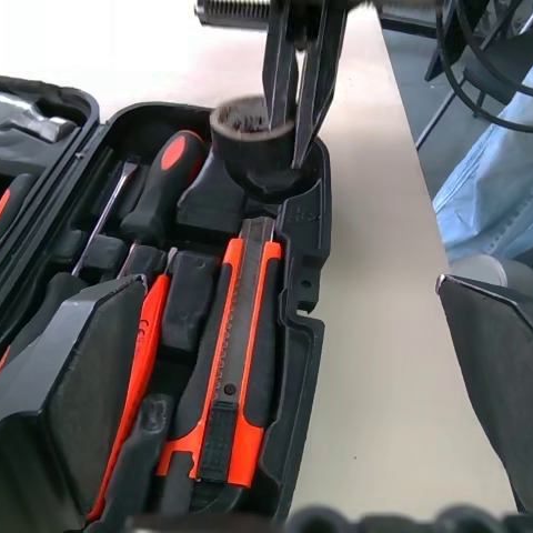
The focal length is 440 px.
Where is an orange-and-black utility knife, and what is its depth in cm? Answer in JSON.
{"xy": [212, 446], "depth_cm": 16.6}
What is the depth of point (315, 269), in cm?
21.4
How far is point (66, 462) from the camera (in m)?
0.064
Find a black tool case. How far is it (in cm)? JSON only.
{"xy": [6, 452], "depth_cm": 5.7}
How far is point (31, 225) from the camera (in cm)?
21.7
